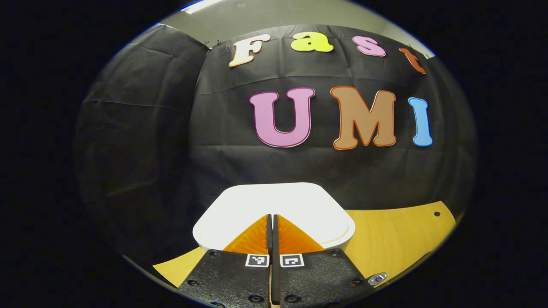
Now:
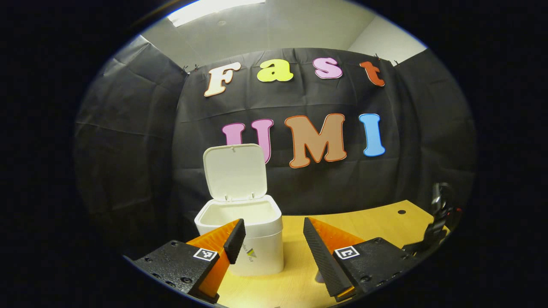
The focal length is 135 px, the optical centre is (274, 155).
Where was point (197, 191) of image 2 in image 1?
[216, 172]
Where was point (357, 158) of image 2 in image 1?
[405, 146]
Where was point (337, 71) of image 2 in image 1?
[379, 50]
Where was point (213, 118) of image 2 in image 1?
[239, 88]
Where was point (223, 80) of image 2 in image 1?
[251, 50]
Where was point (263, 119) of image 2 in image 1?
[301, 87]
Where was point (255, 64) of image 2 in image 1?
[287, 35]
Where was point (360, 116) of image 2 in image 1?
[409, 99]
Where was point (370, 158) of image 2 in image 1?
[418, 149]
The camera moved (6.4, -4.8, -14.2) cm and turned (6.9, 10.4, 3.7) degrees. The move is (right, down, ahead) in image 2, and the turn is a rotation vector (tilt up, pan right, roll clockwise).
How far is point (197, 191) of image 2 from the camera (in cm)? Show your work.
In image 1: (216, 172)
Lens distortion: too large to triangulate
Estimated depth ~ 75.4 cm
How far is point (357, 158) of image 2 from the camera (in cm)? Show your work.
In image 1: (405, 146)
Lens distortion: too large to triangulate
Estimated depth ~ 63.2 cm
